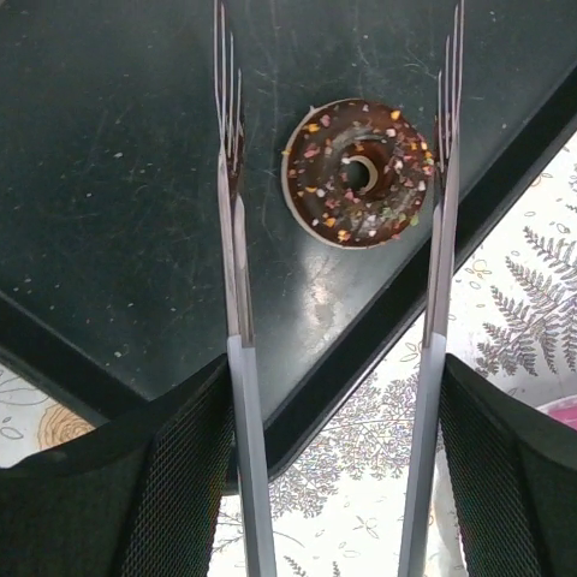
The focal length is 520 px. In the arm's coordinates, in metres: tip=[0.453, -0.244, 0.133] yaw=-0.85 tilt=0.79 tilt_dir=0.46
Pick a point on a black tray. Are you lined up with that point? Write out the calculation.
Black tray: pixel (28, 135)
Spot straight below the gripper: (285, 306)
Offset right in the picture ~ -0.112 m
Offset up in the picture ~ 0.078 m
Picture right, in the arm's axes = (cos(yaw), sin(yaw)) = (cos(-0.85), sin(-0.85)) = (0.660, -0.751)
Picture up, in the arm's axes = (-sin(yaw), cos(yaw)) = (0.751, 0.660)
Move = offset right * picture right + offset up * picture up = -0.112 * (0.660, -0.751) + 0.078 * (0.751, 0.660) = (-0.015, 0.136) m
New position = tip + move = (0.453, -0.244) + (-0.015, 0.136) = (0.438, -0.108) m
Length of the move = sqrt((-0.015)**2 + 0.136**2) = 0.137 m
Lined up (within 0.02 m)? 0.137 >= 0.02, so no
